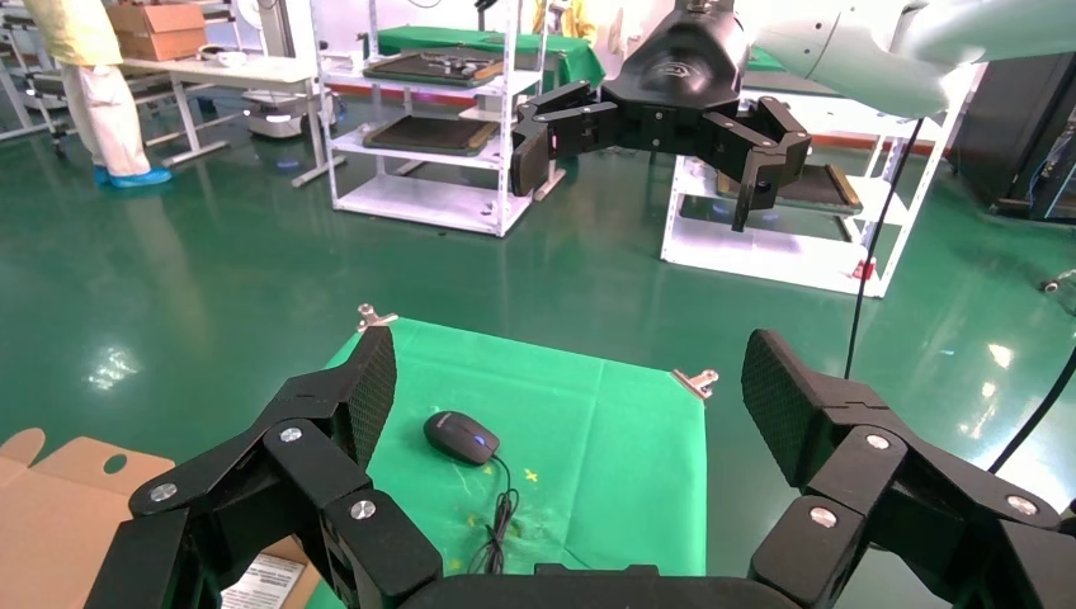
Question: Give me the longest visible dimension of the mouse.
A: 0.10 m
B: 0.06 m
Answer: A: 0.10 m

Question: Give an estimate of the distance between the box at (x=163, y=28) and the mouse at (x=457, y=434).
A: 1.79 m
B: 5.52 m
C: 3.14 m
Answer: C: 3.14 m

Question: Test: the mouse width greater than 0.033 m?
A: Yes
B: No
Answer: A: Yes

